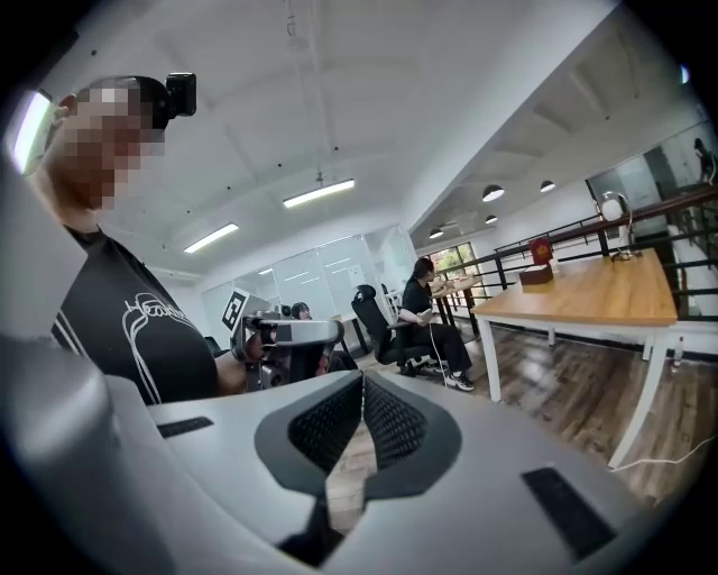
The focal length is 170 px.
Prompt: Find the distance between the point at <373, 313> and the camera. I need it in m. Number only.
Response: 1.622

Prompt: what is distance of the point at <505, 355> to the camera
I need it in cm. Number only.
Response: 137.9

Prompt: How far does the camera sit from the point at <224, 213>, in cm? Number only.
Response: 295.8

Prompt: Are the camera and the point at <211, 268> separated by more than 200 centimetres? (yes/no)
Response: yes

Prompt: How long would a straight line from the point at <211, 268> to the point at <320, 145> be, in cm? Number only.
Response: 388.3

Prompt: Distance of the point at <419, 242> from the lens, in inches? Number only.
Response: 252.6

